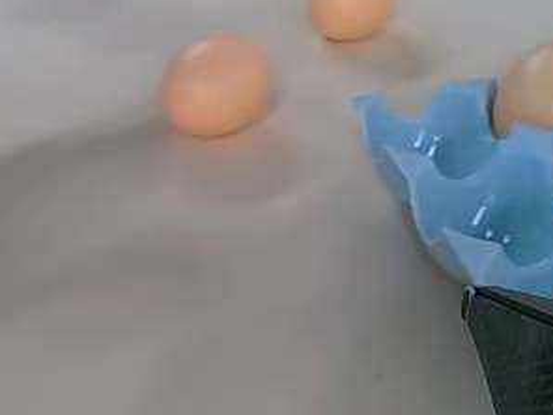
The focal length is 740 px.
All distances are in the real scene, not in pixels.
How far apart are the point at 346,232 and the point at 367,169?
0.042 metres

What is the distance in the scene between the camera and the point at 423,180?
0.248 metres

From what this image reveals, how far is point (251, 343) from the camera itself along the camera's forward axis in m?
0.223

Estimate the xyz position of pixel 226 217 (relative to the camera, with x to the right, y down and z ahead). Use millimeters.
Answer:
(-19, 4, 271)

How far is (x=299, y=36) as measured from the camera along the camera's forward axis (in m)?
0.392

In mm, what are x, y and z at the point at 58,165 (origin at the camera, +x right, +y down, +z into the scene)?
(-89, -17, 293)

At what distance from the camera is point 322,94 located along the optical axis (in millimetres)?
347

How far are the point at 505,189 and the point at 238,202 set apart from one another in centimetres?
9.3

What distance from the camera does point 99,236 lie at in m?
0.260

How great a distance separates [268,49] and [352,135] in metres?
0.084

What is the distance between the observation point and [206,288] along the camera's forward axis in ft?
0.790

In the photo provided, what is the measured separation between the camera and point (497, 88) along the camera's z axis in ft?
0.968

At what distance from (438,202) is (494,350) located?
0.515 feet

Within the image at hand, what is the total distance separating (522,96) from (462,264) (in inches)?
3.68

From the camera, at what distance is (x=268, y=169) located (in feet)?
0.980

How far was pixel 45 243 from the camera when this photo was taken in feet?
0.837

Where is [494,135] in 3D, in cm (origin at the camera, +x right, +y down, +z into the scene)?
(7.9, -2.6, 28.6)
